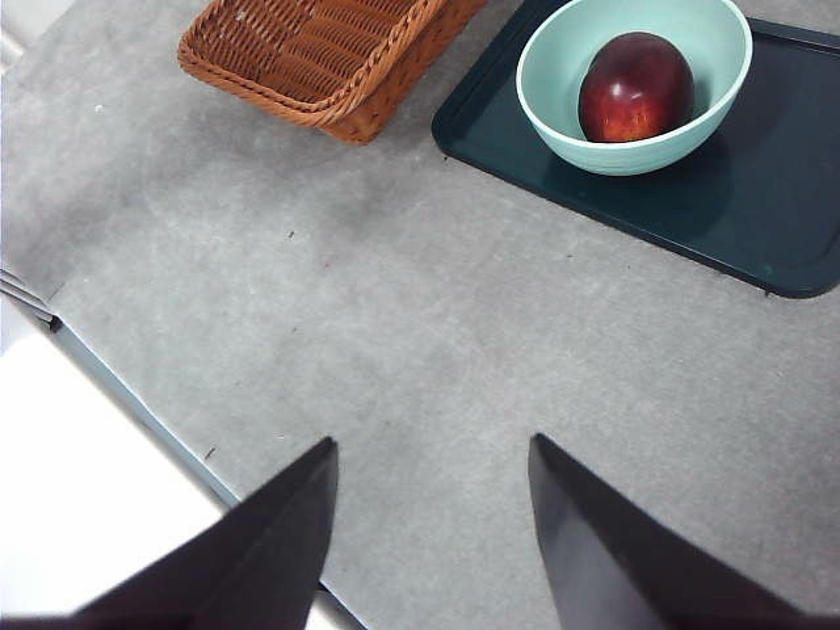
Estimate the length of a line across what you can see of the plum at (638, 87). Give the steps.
Physical span ≈ 5.7 cm
Opposite edges: (582, 87), (691, 87)
Apparent span = 691 − 582 = 109 px
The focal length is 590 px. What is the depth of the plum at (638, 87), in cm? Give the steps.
Distance from the camera = focal length × physical span / apparent span = 590 × 5.7 / 109 = 30.9 cm
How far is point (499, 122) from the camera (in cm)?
40.4
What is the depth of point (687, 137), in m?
0.297
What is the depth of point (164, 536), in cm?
35.5
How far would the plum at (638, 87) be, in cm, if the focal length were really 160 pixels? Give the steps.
Distance from the camera = focal length × physical span / apparent span = 160 × 5.7 / 109 = 8.4 cm
